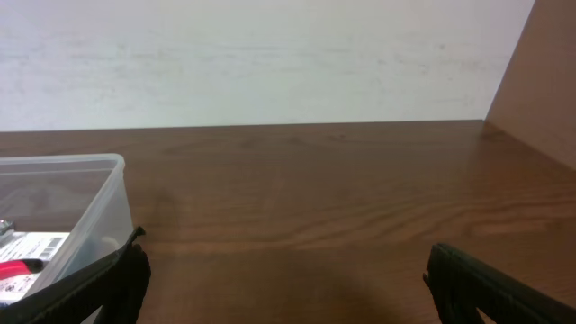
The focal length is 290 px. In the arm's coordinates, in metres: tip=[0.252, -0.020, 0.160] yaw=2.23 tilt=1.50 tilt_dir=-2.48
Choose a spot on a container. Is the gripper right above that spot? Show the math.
Container: pixel (63, 192)
Where the gripper would land: below the picture
Offset right in the picture ≈ -0.242 m
Offset up in the picture ≈ 0.191 m
Picture right, in the arm's axes = (cos(yaw), sin(yaw)) = (cos(2.23), sin(2.23)) = (-0.612, 0.790)
Picture up, in the arm's axes = (-sin(yaw), cos(yaw)) = (-0.790, -0.612)
Move = offset right × picture right + offset up × picture up = -0.242 × (-0.612, 0.790) + 0.191 × (-0.790, -0.612) = (-0.003, -0.308) m
Goal = tip + move = (0.252, -0.020) + (-0.003, -0.308) = (0.249, -0.328) m
Distance to move = √((-0.003)² + (-0.308)²) = 0.308 m
Lined up (within 0.02 m)? 0.308 ≥ 0.02, so no
